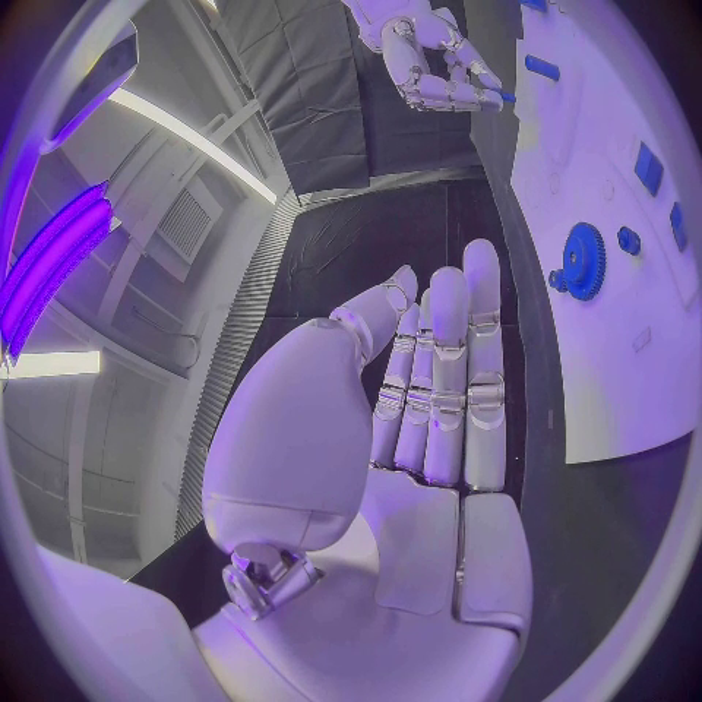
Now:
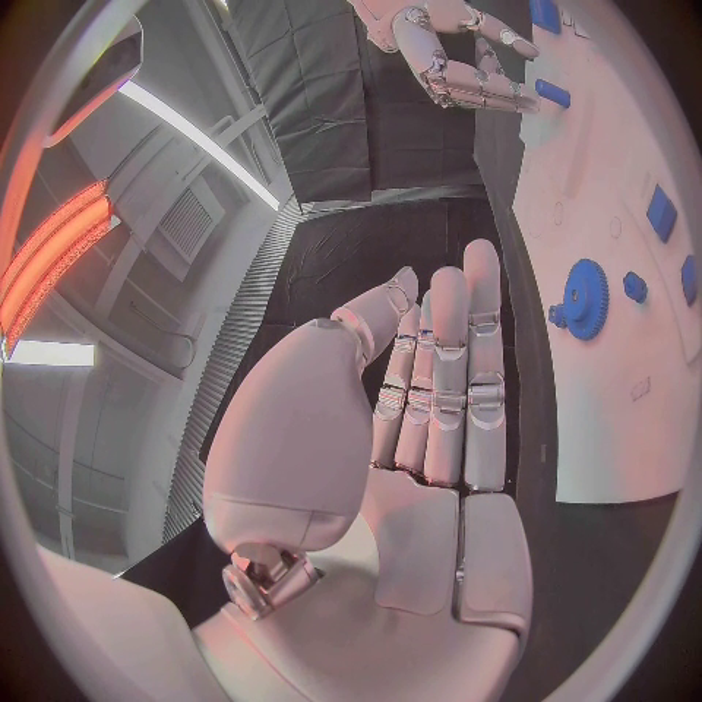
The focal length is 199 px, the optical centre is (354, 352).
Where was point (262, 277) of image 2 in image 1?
[263, 271]
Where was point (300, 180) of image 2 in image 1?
[297, 172]
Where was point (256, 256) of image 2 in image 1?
[256, 251]
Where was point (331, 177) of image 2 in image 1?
[328, 167]
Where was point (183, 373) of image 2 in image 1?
[188, 373]
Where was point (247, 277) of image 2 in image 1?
[248, 272]
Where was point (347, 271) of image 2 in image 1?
[348, 258]
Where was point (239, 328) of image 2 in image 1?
[242, 323]
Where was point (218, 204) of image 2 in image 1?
[215, 202]
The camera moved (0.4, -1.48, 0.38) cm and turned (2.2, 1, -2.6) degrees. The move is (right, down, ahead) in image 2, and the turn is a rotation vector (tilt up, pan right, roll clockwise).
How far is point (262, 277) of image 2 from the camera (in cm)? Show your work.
In image 1: (263, 271)
Lens distortion: too large to triangulate
Depth ≈ 127.6 cm
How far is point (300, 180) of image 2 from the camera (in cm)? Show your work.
In image 1: (297, 172)
Lens distortion: too large to triangulate
Depth ≈ 109.7 cm
